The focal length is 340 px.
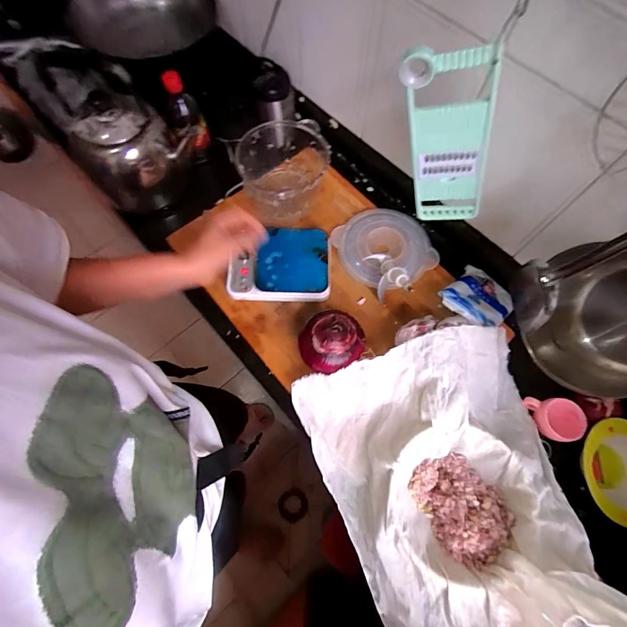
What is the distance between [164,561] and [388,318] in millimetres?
506

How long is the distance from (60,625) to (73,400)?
0.384 ft

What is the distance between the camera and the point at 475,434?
1.713 feet

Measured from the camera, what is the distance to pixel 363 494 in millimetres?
545

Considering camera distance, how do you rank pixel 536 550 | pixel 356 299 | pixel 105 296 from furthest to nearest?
pixel 356 299 > pixel 536 550 > pixel 105 296

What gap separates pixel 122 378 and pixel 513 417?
0.598 metres

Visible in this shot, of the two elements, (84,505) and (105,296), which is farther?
(105,296)

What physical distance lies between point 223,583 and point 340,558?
0.432 metres

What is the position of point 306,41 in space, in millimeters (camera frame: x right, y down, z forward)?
(-19, -735, 927)

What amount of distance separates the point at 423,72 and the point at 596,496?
0.655 meters

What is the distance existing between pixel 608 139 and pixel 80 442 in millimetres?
587

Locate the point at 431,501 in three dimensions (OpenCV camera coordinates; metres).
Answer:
(0.181, 0.288, 0.525)

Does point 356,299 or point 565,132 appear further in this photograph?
point 356,299

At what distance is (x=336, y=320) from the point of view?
1.860 feet

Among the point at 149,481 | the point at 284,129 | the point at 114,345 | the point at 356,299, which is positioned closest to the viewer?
the point at 149,481

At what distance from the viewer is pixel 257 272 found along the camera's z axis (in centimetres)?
64.5

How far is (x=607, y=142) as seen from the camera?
0.394 m

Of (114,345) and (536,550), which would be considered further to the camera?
(536,550)

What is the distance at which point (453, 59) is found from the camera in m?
0.364

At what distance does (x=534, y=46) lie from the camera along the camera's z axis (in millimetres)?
390

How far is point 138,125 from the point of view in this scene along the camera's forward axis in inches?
25.65

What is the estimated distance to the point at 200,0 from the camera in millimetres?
792

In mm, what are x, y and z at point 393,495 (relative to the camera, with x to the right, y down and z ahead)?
(113, 257, 483)
